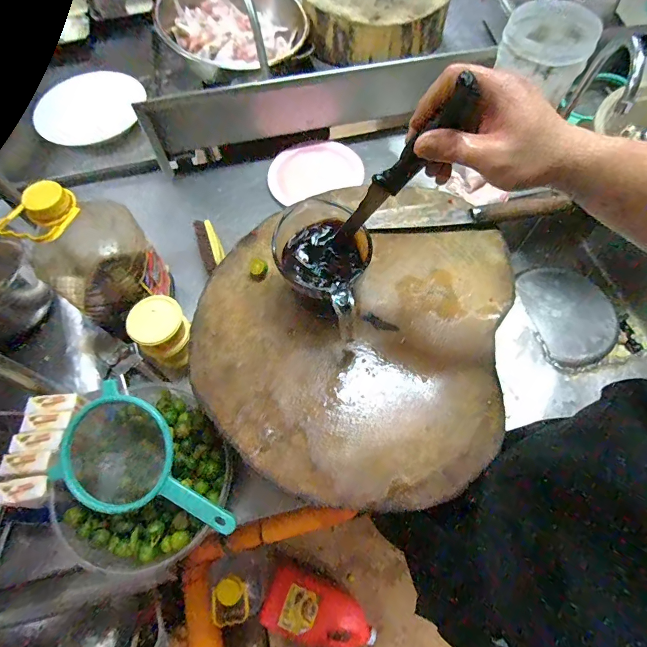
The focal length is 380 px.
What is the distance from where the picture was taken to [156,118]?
77.2cm

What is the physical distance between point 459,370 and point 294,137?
0.72 m

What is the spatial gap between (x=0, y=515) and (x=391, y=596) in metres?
0.94

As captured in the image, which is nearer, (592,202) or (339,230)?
(592,202)

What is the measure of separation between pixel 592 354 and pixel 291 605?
3.053ft

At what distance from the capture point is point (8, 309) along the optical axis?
2.245ft

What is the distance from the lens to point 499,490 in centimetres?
40.6

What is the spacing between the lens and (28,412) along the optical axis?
0.56 meters

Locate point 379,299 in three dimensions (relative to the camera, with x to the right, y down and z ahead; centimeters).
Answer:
(7.6, -3.3, 52.7)

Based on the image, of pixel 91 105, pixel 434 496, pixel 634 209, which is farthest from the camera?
pixel 91 105

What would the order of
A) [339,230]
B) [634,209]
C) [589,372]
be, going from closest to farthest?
[634,209] → [339,230] → [589,372]

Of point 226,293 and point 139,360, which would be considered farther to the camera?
point 139,360

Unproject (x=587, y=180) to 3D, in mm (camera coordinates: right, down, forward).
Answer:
(204, -111, 298)

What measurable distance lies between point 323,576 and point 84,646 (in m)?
0.55

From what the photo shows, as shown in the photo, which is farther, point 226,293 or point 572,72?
point 572,72

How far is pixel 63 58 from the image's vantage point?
109.3cm

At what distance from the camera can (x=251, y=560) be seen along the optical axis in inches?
39.81

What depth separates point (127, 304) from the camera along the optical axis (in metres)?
0.62

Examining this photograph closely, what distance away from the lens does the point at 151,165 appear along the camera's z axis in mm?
889

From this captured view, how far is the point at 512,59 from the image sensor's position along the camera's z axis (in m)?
0.71

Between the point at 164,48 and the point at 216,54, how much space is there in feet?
0.58

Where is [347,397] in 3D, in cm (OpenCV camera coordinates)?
(2.9, 9.1, 47.5)

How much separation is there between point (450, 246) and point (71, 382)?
0.65m
